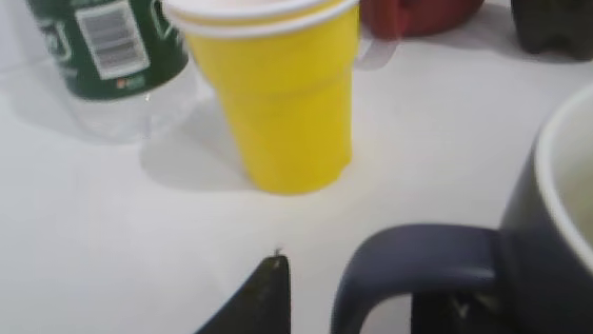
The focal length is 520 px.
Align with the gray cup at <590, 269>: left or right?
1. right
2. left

1

